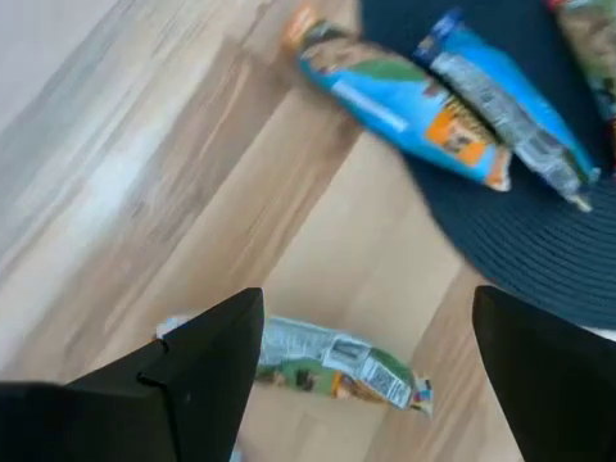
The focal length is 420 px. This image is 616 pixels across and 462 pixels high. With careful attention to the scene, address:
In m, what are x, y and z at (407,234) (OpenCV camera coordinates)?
(0.054, 0.002, 0.224)

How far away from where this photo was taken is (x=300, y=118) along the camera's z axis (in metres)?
0.215

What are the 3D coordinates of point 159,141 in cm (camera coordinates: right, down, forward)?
(-6.9, -4.2, 20.0)

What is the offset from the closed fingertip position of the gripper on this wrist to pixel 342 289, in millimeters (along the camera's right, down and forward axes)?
(1, 10, 106)

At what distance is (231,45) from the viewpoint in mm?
210

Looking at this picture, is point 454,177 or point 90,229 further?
point 454,177

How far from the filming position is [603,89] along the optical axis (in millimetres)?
236

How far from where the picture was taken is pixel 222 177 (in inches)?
8.09

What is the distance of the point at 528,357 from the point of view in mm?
79

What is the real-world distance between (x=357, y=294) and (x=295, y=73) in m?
0.119

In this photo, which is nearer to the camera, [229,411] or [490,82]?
[229,411]

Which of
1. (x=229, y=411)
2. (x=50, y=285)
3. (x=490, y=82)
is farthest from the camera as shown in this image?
(x=490, y=82)

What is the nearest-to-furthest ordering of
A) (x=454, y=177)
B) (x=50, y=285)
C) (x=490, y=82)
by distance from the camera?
(x=50, y=285)
(x=490, y=82)
(x=454, y=177)

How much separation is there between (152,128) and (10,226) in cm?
7.3

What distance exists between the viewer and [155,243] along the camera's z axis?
7.76 inches

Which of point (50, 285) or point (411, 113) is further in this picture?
point (411, 113)

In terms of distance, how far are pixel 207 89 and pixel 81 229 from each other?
87 millimetres

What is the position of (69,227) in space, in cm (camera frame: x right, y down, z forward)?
(-10.5, -0.1, 19.0)

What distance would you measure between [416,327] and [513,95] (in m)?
0.133

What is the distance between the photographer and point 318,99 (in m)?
0.218

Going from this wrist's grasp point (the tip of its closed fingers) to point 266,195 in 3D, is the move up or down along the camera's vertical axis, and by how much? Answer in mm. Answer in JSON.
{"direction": "up", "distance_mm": 38}

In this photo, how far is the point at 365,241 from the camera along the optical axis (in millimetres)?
218

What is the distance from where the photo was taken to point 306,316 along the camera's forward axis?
0.210 metres

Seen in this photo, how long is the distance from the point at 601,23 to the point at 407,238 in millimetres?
171

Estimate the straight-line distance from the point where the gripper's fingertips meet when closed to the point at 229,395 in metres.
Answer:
0.043

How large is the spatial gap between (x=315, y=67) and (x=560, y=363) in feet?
0.564

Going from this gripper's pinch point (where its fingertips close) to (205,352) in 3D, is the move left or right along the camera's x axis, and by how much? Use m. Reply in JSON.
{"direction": "left", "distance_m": 0.034}
